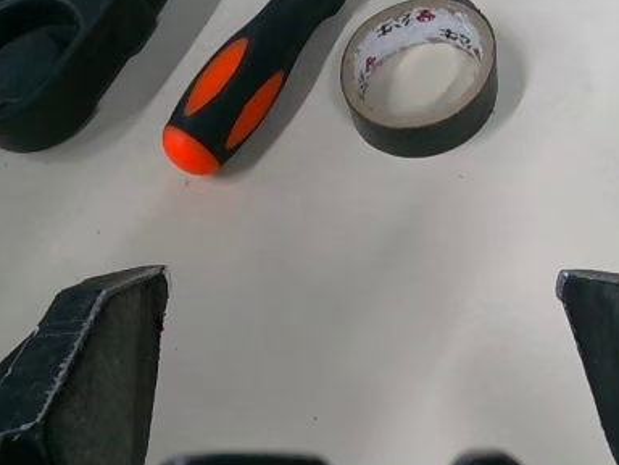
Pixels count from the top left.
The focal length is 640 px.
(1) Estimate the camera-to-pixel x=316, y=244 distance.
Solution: 20.1 cm
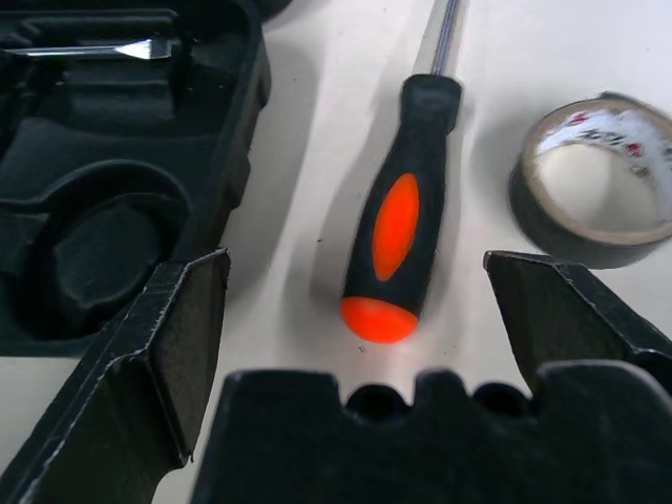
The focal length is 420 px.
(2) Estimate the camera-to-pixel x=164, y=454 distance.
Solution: 6.7 cm
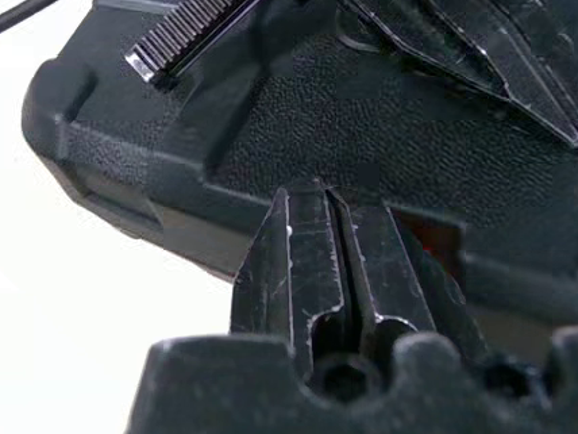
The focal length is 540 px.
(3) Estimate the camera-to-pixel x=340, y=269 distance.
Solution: 7.1 cm
